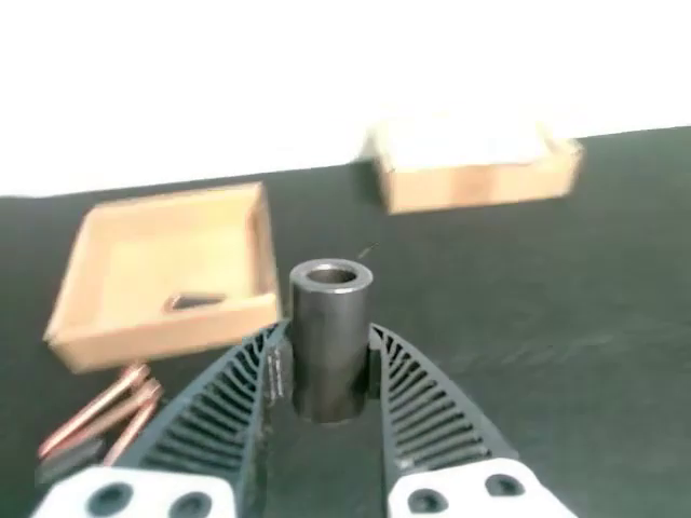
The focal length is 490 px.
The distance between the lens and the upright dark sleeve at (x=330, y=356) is 11.8 cm.
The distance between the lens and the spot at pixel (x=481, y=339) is 37.3 cm.
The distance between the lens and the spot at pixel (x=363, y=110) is 53.0 cm.
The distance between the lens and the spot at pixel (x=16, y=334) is 38.9 cm.
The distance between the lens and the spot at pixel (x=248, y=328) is 37.3 cm.
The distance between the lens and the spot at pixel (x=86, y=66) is 46.8 cm.
